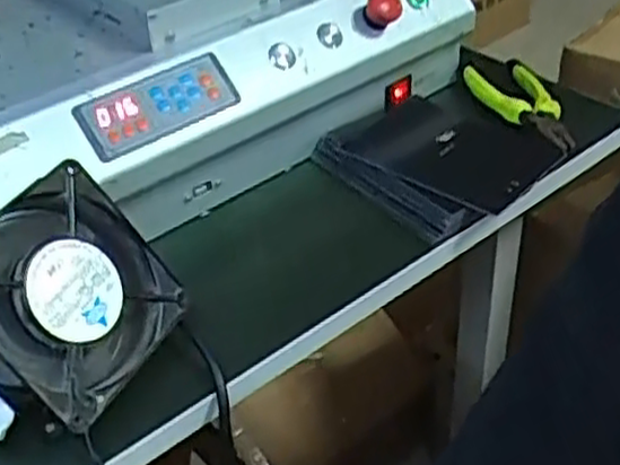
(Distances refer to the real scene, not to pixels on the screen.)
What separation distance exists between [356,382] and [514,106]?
0.586m

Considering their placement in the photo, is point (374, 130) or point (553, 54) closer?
point (374, 130)

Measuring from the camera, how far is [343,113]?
673mm

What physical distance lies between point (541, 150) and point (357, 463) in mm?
755

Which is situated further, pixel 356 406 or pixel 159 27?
pixel 356 406

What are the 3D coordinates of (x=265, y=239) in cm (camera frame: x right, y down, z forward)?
(-3.6, 0.6, 68.4)

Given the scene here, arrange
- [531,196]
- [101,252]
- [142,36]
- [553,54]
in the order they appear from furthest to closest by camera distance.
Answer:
[553,54] > [531,196] > [142,36] > [101,252]

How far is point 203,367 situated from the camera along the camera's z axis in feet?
1.694

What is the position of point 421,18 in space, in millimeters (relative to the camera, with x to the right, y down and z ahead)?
(89, -171, 672)

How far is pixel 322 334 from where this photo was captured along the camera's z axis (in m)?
0.549

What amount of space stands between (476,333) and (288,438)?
1.352 feet

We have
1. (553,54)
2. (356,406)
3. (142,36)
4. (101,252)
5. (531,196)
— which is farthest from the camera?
(553,54)

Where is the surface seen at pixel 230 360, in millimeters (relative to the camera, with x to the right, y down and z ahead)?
(-67, 109, 718)

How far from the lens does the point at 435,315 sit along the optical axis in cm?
119.5

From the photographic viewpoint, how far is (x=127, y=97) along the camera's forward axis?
0.556 meters

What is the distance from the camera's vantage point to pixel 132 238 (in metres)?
0.518

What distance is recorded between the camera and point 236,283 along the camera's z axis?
0.675m

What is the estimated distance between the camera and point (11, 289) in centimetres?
45.6

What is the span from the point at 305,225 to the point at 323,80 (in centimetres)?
13.2

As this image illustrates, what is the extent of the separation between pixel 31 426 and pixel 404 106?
0.397 meters

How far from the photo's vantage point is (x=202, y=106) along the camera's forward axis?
1.896 ft

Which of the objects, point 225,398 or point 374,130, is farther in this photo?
point 374,130

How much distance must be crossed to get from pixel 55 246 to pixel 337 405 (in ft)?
2.517
